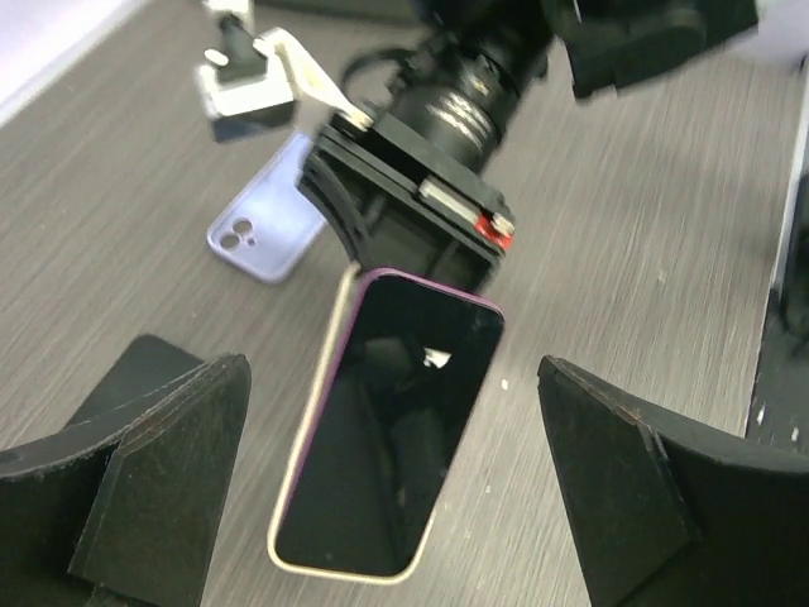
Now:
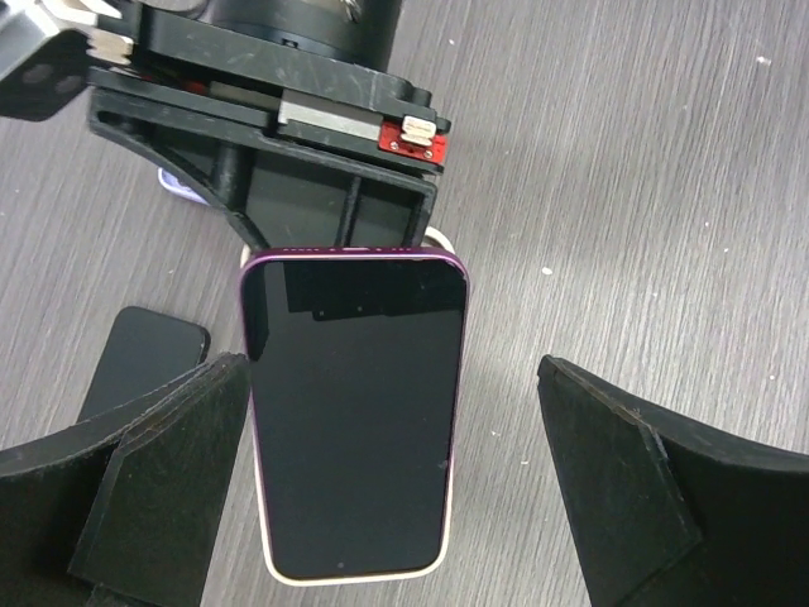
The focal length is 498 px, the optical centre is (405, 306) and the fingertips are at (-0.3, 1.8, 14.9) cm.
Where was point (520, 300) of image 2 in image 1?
[482, 403]
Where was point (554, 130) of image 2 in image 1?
[524, 284]
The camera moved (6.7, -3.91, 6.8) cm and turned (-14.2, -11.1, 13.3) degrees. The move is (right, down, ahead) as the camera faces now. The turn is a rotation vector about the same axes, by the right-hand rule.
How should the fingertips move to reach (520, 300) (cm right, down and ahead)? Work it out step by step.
Match in image 1: (482, 403)
Lens distortion: small
Without the rotation = (482, 403) rotated by (14.2, 11.1, -13.3) degrees = (590, 248)
Shift in x = 590 - 520 = 70 px
Pixels from centre = 590 - 405 = 185 px
Depth = (focal length * move right - pixels from centre * move ahead) / shift = (498 * 6.7 - 185 * 6.8) / 70 = (3336.6 - 1258) / 70 = 2078.6 / 70 = 29.7 cm
Right of the camera = (x - centre x) * depth / focal length = (520 - 405) * 29.7 / 498 = 6.9 cm
Down from the camera = (y - centre y) * depth / focal length = (300 - 306) * 29.7 / 498 = -0.4 cm
From the fingertips = (right, down, depth) - fingertips = (6.9, -0.4, 29.7) - (-0.3, 1.8, 14.9) = (7.2, -2.2, 14.8) cm
Would the fingertips close on that exact spot? no
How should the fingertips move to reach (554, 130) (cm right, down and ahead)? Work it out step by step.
Match in image 1: (524, 284)
Lens distortion: small
Without the rotation = (524, 284) rotated by (14.2, 11.1, -13.3) degrees = (616, 108)
Shift in x = 616 - 554 = 62 px
Pixels from centre = 616 - 405 = 211 px
Depth = (focal length * move right - pixels from centre * move ahead) / shift = (498 * 6.7 - 211 * 6.8) / 62 = (3336.6 - 1434.8) / 62 = 1901.8 / 62 = 30.7 cm
Right of the camera = (x - centre x) * depth / focal length = (554 - 405) * 30.7 / 498 = 9.2 cm
Down from the camera = (y - centre y) * depth / focal length = (130 - 306) * 30.7 / 498 = -10.8 cm
From the fingertips = (right, down, depth) - fingertips = (9.2, -10.8, 30.7) - (-0.3, 1.8, 14.9) = (9.5, -12.6, 15.8) cm
Would the fingertips close on that exact spot? no
